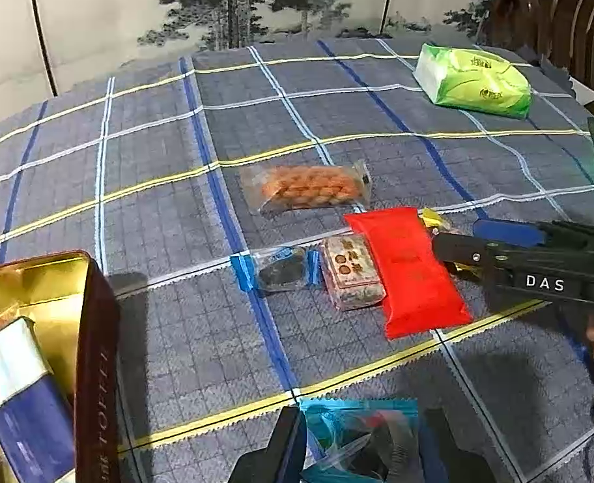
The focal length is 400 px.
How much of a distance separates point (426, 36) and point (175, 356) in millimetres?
1346

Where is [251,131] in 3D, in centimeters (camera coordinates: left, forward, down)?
(4.8, 39.3, -11.1)

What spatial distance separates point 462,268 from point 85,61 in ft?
3.445

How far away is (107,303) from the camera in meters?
0.237

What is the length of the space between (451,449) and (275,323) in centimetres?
17.7

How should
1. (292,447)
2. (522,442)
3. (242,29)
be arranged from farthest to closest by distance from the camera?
(242,29) > (522,442) > (292,447)

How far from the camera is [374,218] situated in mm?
300

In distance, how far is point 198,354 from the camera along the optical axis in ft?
0.778

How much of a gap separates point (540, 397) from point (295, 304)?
0.178 meters

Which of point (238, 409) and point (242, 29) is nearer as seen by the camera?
point (238, 409)

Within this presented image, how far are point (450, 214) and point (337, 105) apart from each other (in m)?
0.191

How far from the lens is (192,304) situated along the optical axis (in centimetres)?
26.1

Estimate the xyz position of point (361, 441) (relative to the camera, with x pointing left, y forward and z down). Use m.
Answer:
(-0.019, 0.112, 0.061)

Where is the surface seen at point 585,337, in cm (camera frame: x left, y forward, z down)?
(-22.2, 24.5, 6.6)

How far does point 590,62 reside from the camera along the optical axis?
1.203m

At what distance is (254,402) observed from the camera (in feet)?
0.712

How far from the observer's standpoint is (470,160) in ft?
1.246

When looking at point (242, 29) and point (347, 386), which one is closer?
point (347, 386)

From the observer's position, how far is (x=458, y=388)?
8.71 inches

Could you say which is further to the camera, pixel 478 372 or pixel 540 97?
pixel 540 97

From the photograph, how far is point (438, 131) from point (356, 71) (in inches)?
6.28

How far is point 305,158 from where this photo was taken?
0.364 metres

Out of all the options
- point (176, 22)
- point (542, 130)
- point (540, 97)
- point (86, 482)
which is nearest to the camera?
point (86, 482)
